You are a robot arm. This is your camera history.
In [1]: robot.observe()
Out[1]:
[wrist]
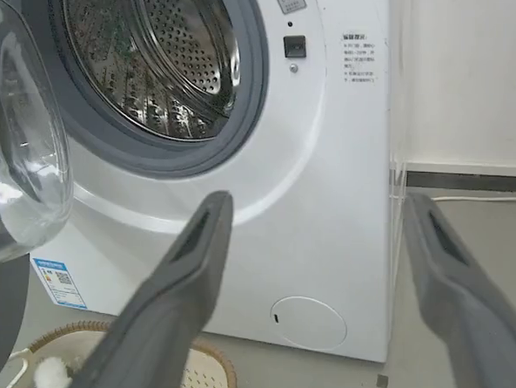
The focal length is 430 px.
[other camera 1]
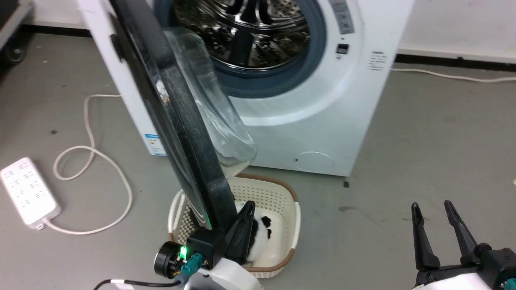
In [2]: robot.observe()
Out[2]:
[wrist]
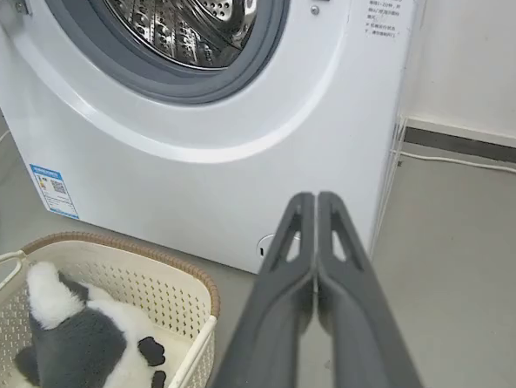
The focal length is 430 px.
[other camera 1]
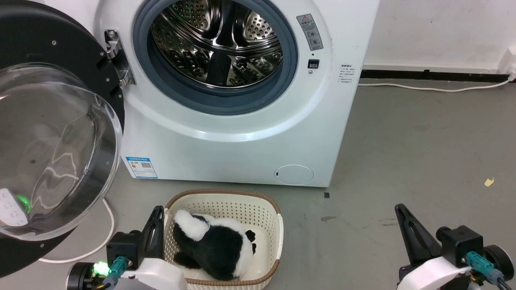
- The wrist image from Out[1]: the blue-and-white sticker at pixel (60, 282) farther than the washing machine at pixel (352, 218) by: 29.0 cm
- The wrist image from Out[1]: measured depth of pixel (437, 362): 61.8 cm
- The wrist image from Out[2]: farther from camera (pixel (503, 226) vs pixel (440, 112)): Pixel (440, 112)
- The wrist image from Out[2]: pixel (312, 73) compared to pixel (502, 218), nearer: Pixel (312, 73)
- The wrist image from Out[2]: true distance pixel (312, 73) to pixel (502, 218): 59.0 cm
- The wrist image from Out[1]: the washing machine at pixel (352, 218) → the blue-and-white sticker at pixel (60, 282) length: 54.4 cm
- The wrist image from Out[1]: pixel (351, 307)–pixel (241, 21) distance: 37.9 cm
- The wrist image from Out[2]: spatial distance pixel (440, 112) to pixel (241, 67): 62.7 cm
